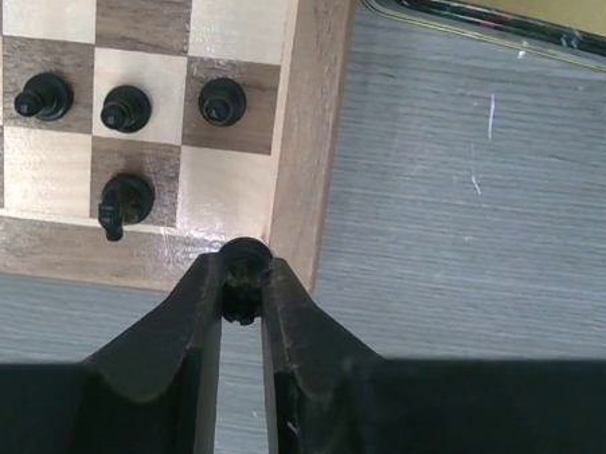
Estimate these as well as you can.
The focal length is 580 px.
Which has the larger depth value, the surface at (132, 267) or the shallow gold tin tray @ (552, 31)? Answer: As for the surface at (132, 267) and the shallow gold tin tray @ (552, 31), the farther away is the surface at (132, 267).
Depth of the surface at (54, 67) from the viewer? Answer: The z-distance from the camera to the surface at (54, 67) is 18 centimetres.
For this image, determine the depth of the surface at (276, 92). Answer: In camera coordinates, the surface at (276, 92) has a depth of 19 centimetres.
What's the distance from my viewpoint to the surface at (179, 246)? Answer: The camera sees the surface at (179, 246) at a depth of 21 centimetres.
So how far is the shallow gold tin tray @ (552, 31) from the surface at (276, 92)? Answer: As the crow flies, the shallow gold tin tray @ (552, 31) to the surface at (276, 92) is 8 centimetres.
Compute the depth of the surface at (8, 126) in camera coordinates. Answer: Relative to the camera, the surface at (8, 126) sits at a depth of 19 centimetres.
